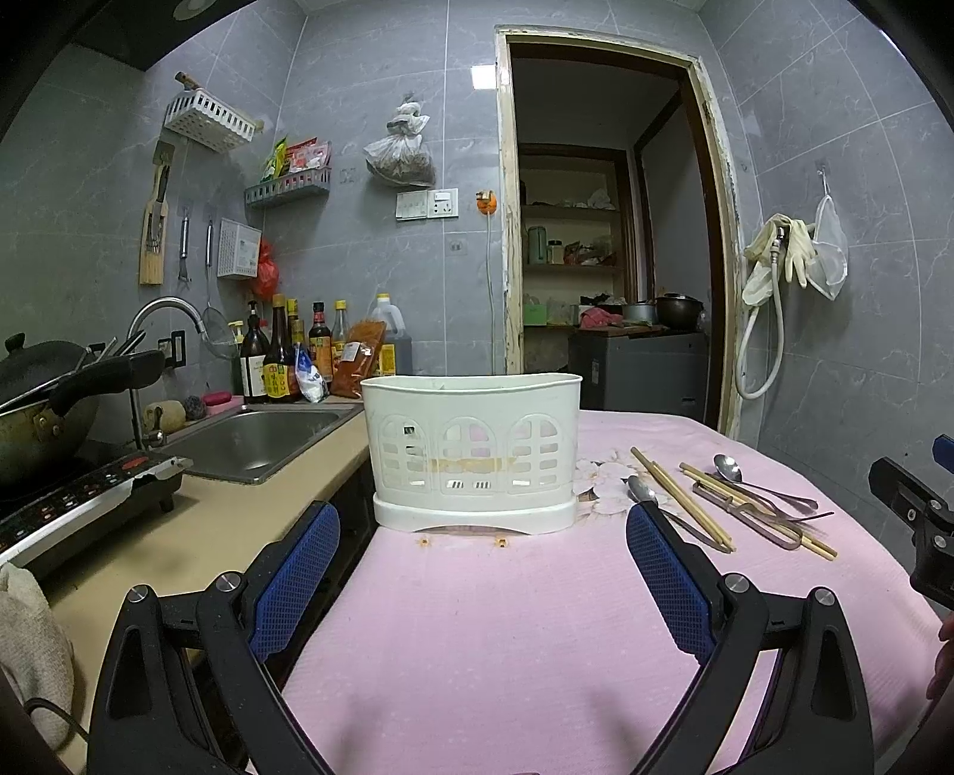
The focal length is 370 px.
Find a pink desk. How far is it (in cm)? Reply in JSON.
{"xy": [507, 656], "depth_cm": 16.6}
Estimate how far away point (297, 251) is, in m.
0.93
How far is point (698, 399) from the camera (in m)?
1.36
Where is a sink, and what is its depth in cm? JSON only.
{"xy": [257, 430], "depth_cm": 69.8}
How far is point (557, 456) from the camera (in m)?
0.29
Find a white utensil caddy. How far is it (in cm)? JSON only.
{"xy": [476, 450], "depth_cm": 28.3}
